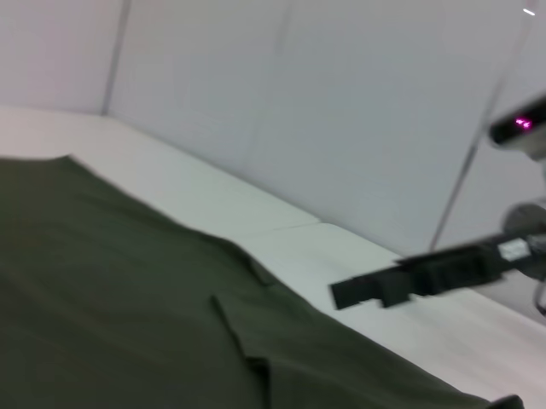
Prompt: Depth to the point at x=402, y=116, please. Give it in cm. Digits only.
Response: 84.6

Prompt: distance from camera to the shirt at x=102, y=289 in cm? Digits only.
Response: 44.0

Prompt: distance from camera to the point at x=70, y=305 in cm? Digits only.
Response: 40.2

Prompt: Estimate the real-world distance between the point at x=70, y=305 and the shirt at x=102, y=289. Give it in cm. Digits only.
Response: 4.0

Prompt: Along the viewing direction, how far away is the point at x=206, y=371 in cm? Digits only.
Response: 37.6

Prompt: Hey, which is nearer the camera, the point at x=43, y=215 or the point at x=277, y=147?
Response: point at x=43, y=215

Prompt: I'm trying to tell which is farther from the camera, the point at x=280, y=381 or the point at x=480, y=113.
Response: point at x=480, y=113

